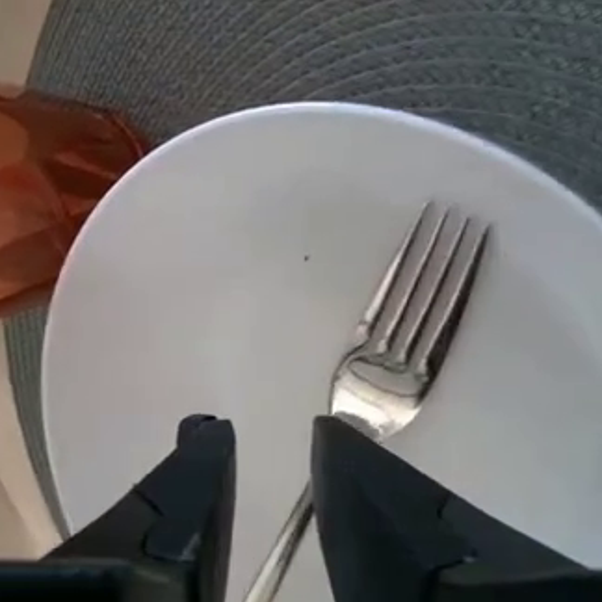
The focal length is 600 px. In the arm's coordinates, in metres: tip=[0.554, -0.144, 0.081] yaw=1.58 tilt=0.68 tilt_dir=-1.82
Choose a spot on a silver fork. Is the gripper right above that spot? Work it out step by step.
Silver fork: at (387, 370)
Going straight down, the gripper lands at: (411, 373)
Gap right in the picture: about -0.007 m
Gap up in the picture: about 0.000 m
Picture right, in the arm's axes = (cos(yaw), sin(yaw)) = (cos(1.58), sin(1.58)) = (-0.009, 1.000)
Picture up, in the arm's axes = (-sin(yaw), cos(yaw)) = (-1.000, -0.009)
Move = gap right * picture right + gap up * picture up = -0.007 * (-0.009, 1.000) + 0.000 * (-1.000, -0.009) = (0.000, -0.007) m
Target = tip + move = (0.554, -0.144) + (0.000, -0.007) = (0.554, -0.151) m
Length of the move = sqrt(0.000^2 + (-0.007)^2) = 0.007 m
Lined up (within 0.02 m)? 0.007 < 0.02, so yes
